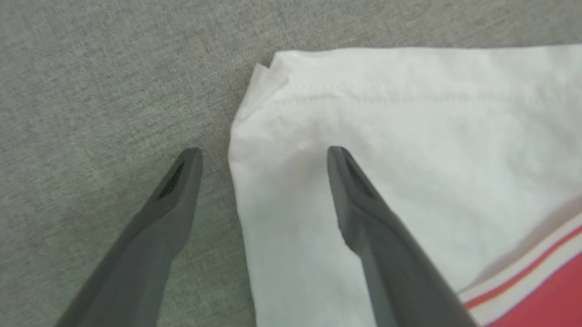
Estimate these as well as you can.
Q: From where this photo was taken, how far away is pixel (x=261, y=119)?
A: 9 cm.
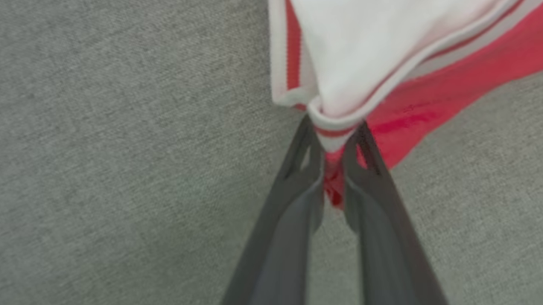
Q: From where this photo was taken, how far away is pixel (x=186, y=82)?
A: 13 cm.
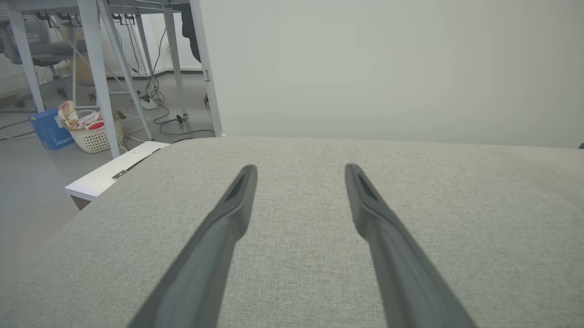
Q: From where this photo was taken, how far away is pixel (x=531, y=312)?
A: 18 cm.
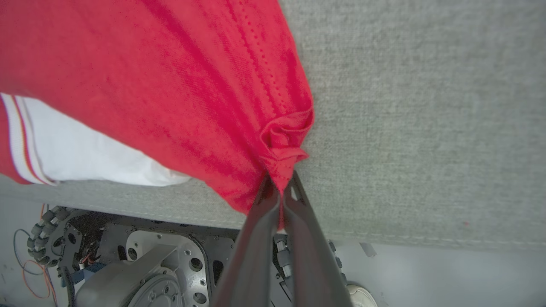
Q: From where this photo was taken, how far away is pixel (x=422, y=27)?
A: 7 cm.
